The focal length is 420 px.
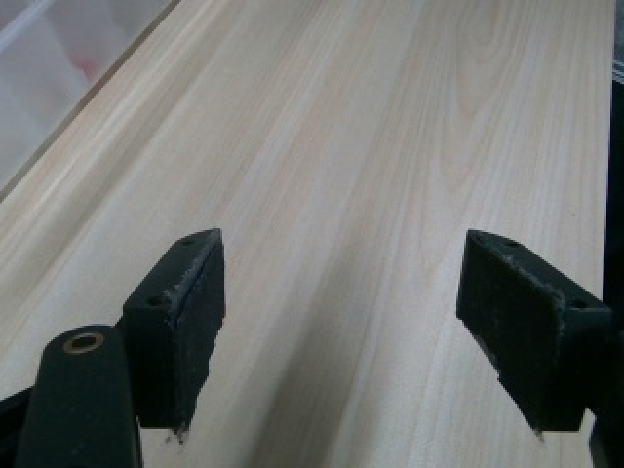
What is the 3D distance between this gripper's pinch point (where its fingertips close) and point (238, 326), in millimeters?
49

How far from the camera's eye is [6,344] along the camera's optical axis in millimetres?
130

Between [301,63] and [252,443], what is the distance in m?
0.158

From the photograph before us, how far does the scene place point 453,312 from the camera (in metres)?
0.155

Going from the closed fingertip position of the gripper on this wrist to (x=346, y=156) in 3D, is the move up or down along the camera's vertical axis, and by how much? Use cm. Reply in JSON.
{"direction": "up", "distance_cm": 4.0}

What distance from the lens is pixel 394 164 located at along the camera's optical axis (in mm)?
178

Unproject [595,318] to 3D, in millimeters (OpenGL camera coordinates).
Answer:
(46, -14, -68)

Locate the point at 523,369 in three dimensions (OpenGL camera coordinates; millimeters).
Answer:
(39, -25, -78)

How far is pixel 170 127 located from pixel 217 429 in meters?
0.115

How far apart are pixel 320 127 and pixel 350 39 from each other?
0.185 feet

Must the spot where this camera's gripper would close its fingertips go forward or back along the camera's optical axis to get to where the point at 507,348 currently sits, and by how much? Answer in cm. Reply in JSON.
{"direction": "back", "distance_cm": 3.1}

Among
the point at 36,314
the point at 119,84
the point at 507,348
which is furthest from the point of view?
the point at 119,84

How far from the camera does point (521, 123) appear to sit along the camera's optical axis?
0.198 meters

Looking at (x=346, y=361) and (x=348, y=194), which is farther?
(x=348, y=194)

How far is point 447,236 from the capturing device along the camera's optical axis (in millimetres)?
168

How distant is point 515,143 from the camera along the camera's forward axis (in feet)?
0.631

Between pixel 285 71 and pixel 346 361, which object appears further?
pixel 285 71

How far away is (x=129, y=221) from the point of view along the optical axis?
15.2 cm

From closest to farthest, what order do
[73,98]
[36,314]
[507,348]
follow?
[507,348] → [36,314] → [73,98]

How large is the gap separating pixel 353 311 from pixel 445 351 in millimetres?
35

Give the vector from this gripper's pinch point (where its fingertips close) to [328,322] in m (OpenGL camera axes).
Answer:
(-0.002, -0.023, -0.033)

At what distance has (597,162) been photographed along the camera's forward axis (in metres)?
0.194

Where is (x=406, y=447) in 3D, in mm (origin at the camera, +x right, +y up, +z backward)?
(30, -68, -134)

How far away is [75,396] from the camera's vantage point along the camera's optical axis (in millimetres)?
55

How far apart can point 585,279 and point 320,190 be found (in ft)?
0.363

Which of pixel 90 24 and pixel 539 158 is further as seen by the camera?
pixel 539 158

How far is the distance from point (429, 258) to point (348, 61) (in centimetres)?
10.1
